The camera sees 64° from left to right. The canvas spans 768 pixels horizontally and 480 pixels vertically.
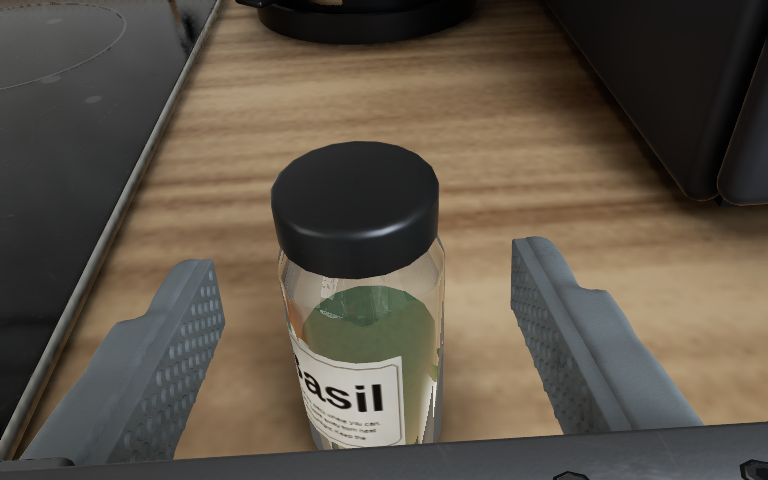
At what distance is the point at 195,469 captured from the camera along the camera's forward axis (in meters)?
0.07

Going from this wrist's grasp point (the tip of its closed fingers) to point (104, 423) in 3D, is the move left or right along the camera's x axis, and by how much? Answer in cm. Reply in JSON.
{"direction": "left", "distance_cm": 4.1}

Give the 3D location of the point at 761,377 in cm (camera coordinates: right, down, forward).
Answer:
(12.6, 4.6, 20.8)

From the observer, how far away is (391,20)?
43.1 centimetres

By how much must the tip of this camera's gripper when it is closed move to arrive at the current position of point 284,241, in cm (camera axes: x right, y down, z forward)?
(-1.7, -1.1, -2.7)

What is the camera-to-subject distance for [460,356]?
22.1 cm

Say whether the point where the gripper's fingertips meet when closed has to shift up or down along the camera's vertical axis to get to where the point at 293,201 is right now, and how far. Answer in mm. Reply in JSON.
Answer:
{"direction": "up", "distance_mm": 19}

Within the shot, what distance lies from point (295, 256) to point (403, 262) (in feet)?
0.08

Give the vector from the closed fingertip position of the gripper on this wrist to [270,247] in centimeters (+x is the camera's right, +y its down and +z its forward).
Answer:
(-4.5, -0.8, 11.0)

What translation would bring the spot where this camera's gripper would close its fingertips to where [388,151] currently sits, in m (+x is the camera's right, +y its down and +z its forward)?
(0.006, -0.032, -0.014)

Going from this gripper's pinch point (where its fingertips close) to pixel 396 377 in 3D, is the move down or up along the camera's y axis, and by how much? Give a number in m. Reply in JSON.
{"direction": "down", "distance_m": 0.023}

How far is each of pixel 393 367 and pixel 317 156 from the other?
0.179 ft

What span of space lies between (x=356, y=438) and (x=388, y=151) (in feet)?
0.26

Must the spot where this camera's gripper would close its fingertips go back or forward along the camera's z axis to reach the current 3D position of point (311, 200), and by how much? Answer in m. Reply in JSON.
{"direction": "back", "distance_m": 0.028}

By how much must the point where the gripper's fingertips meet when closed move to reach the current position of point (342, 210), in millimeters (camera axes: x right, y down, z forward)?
(-4, -17, -31)

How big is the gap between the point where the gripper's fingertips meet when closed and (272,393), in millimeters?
72

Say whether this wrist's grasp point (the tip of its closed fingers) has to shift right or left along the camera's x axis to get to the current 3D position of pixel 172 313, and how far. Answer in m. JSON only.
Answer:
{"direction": "left", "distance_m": 0.041}

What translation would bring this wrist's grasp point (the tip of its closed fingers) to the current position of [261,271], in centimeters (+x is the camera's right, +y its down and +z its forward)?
(-4.7, 0.2, 9.8)

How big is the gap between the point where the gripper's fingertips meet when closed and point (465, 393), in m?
0.07

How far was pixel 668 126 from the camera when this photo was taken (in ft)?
0.92
